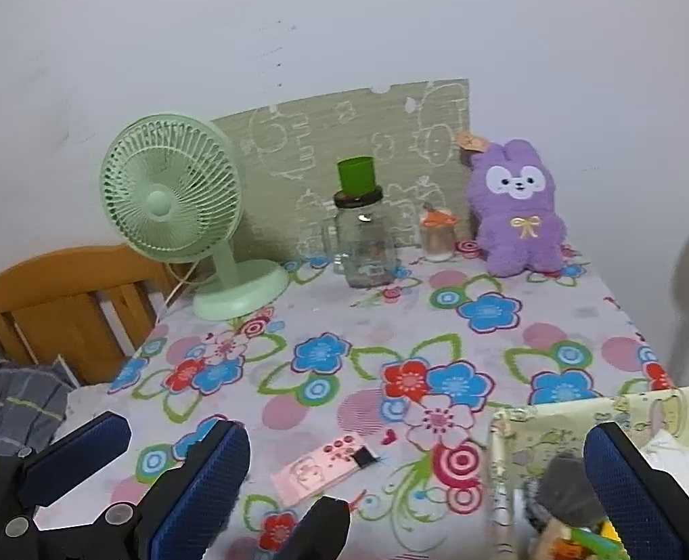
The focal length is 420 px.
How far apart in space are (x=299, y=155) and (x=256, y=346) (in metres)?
0.331

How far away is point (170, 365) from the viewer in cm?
54.6

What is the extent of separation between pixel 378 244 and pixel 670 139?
574 millimetres

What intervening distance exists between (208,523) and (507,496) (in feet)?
0.552

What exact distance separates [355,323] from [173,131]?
1.124 feet

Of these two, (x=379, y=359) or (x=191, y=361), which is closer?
(x=379, y=359)

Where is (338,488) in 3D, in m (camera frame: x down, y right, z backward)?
(0.176, -0.010, -0.324)

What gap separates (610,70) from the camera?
530mm

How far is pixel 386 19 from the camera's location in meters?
0.562

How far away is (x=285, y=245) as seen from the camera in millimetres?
766

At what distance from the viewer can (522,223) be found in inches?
21.55

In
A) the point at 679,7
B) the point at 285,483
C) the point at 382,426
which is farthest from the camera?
the point at 679,7

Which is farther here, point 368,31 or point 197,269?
point 197,269

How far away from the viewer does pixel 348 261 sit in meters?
0.606

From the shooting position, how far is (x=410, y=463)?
0.331m

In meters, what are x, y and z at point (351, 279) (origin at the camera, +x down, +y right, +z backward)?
(-0.001, 0.010, -0.618)

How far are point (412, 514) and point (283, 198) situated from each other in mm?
569

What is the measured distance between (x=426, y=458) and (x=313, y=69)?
58.2cm

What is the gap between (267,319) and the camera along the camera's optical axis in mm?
600

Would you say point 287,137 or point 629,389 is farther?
point 287,137

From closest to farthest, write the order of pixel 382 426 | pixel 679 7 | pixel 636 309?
pixel 382 426, pixel 679 7, pixel 636 309

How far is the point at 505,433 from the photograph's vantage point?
0.232 meters

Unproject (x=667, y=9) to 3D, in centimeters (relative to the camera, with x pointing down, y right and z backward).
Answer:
(-49.7, 52.7, -44.6)
